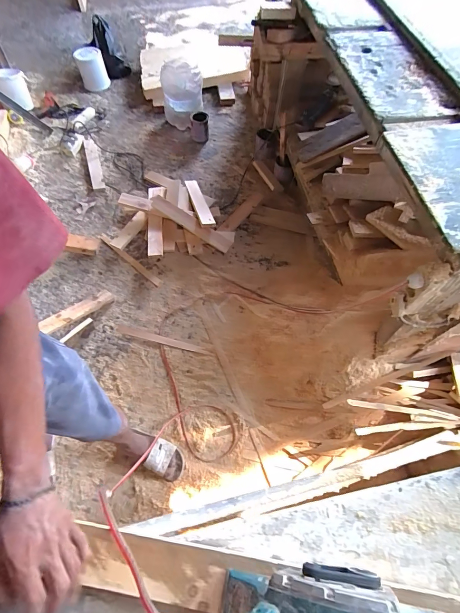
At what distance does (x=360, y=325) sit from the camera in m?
1.09

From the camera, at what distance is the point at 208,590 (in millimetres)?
422

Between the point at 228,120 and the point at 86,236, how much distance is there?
123.4 centimetres

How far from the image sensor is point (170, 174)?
1.90 meters

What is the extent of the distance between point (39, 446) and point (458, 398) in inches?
43.83

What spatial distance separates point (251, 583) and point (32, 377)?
369 mm

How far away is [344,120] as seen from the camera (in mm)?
1467

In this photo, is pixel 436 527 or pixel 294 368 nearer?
pixel 436 527

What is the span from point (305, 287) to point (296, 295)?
5.8 cm

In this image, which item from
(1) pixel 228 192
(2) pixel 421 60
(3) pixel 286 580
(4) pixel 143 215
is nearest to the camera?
(3) pixel 286 580

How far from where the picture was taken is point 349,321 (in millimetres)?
1108

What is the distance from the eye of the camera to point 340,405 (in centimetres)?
112.2

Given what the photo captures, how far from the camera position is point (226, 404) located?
4.154 feet

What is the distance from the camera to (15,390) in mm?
396

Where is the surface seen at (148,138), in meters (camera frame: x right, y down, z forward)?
(-0.514, -1.057, 2.051)

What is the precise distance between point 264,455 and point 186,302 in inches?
28.11

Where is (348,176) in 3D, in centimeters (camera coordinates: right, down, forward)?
(48.2, -52.8, 132.2)

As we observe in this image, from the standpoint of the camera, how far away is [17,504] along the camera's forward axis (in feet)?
1.34

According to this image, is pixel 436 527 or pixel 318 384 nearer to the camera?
pixel 436 527

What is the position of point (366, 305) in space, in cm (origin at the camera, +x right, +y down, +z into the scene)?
(45.3, -0.2, 107.9)

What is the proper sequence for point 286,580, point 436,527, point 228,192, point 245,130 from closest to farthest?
point 286,580, point 436,527, point 228,192, point 245,130

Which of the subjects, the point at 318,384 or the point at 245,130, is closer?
the point at 318,384

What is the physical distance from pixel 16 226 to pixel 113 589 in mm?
463
